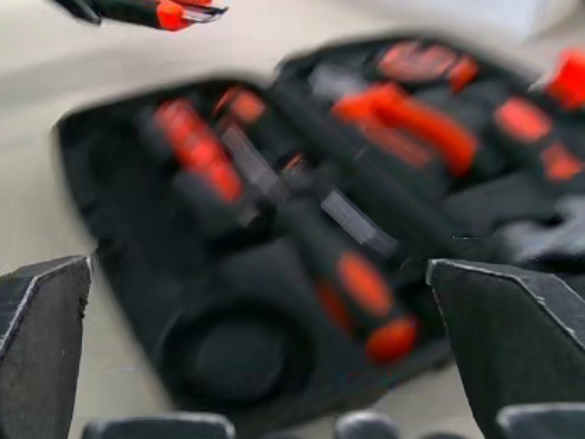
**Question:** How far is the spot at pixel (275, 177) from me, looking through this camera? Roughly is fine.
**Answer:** 29 centimeters

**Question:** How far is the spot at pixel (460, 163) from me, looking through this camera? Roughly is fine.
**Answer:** 31 centimeters

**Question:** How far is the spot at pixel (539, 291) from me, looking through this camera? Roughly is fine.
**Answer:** 8 centimeters

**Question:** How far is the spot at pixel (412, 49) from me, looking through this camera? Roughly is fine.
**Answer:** 41 centimeters

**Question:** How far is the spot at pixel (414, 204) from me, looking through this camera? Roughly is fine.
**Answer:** 27 centimeters

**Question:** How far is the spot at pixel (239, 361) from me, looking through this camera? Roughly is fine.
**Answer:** 20 centimeters

